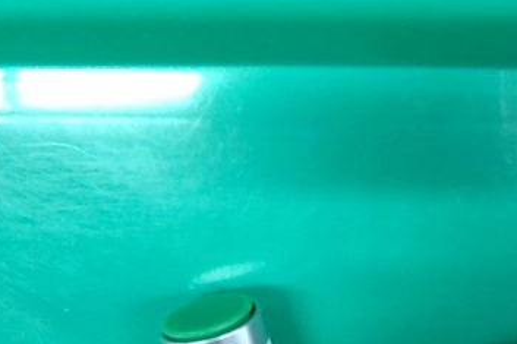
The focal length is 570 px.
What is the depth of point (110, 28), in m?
0.134
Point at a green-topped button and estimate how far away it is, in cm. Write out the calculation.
Position in the image: (218, 313)
Edge pixels: (162, 332), (254, 302)
Size in pixels = √((254 − 162)² + (332 − 302)²) = 97 px
Physical size ≈ 2.4 cm
Distance from the camera = focal length × physical size ÷ size in pixels = 570 × 2.4 ÷ 97 = 14.1 cm
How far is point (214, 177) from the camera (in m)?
0.153
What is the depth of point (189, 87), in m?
0.148
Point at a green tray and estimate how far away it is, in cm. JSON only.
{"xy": [459, 164], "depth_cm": 14.7}
